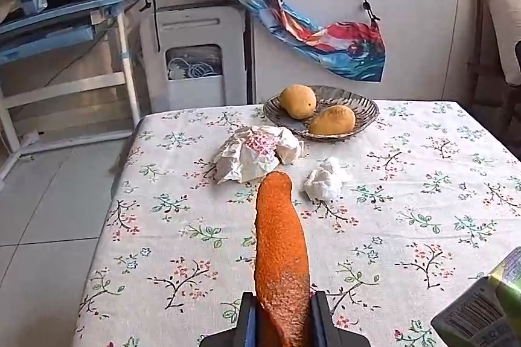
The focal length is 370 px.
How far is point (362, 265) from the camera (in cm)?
29.5
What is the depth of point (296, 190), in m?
0.374
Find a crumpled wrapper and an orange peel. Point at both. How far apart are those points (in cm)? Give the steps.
Crumpled wrapper: at (257, 153), depth ≈ 37.9 cm
Orange peel: at (281, 265), depth ≈ 12.0 cm
Difference across the image ≈ 7.9 cm
Depth difference = 37.9 - 12.0 = 25.9 cm
Distance = sqrt(difference across the image^2 + depth difference^2) = sqrt(7.9^2 + 25.9^2) = 27.1 cm
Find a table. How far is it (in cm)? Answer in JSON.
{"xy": [432, 192], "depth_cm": 37.0}
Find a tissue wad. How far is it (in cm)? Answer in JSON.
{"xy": [326, 180], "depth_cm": 35.8}
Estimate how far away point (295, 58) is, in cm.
123.7
